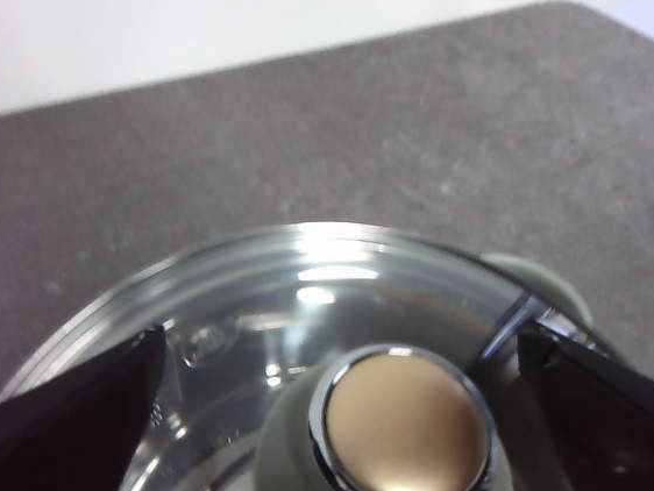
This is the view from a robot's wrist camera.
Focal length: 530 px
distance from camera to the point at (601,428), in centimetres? around 10 cm
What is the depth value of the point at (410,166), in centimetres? around 53 cm
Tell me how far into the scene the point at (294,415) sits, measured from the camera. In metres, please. around 0.15 m
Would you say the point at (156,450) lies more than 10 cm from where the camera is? yes
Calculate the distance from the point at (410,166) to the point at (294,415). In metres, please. around 0.41 m
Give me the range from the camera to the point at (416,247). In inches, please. around 10 in
